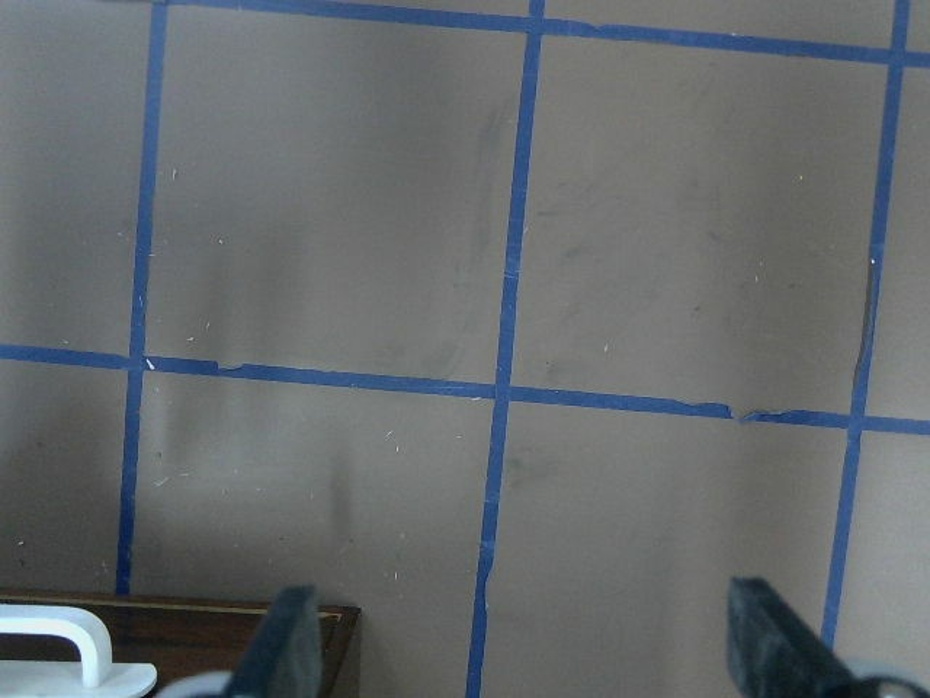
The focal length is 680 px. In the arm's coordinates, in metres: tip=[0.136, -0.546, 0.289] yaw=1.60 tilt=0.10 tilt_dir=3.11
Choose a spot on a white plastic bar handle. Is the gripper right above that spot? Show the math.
White plastic bar handle: pixel (79, 626)
Where the gripper would land: (487, 436)
Error right in the image ≈ -0.205 m
Error up in the image ≈ -0.074 m
Image right, in the arm's axes = (cos(yaw), sin(yaw)) = (cos(1.60), sin(1.60)) = (-0.029, 1.000)
Image up, in the arm's axes = (-sin(yaw), cos(yaw)) = (-1.000, -0.029)
Move = error right · image right + error up · image up = -0.205 · (-0.029, 1.000) + (-0.074) · (-1.000, -0.029) = (0.080, -0.203) m
New position = tip + move = (0.136, -0.546) + (0.080, -0.203) = (0.216, -0.749) m
Length of the move = √(0.080² + (-0.203)²) = 0.218 m
Lined up (within 0.02 m)? 0.218 ≥ 0.02, so no
